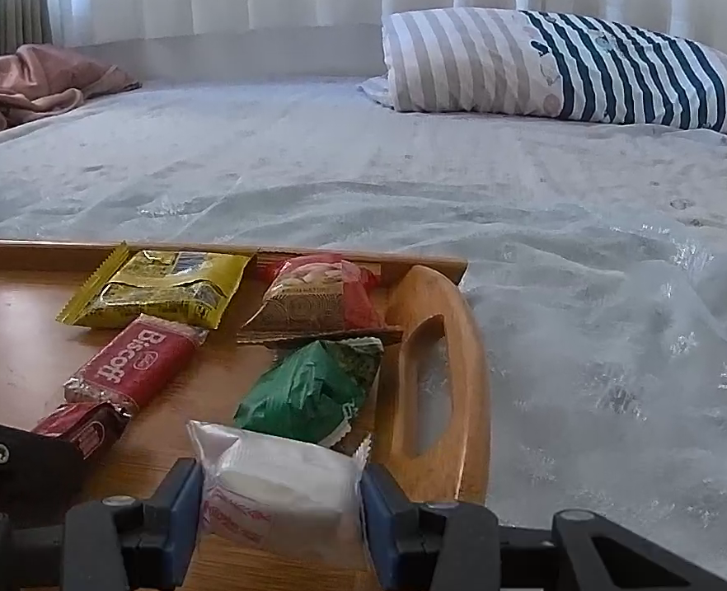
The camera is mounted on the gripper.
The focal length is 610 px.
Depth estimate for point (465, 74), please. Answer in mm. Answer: ~1047 mm
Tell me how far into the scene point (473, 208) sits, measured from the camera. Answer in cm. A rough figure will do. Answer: ~48 cm
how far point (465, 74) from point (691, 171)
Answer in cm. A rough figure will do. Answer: ~45 cm
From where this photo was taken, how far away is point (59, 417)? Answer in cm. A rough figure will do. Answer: ~19 cm
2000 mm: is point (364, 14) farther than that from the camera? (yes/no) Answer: no
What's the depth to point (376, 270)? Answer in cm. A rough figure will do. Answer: ~33 cm
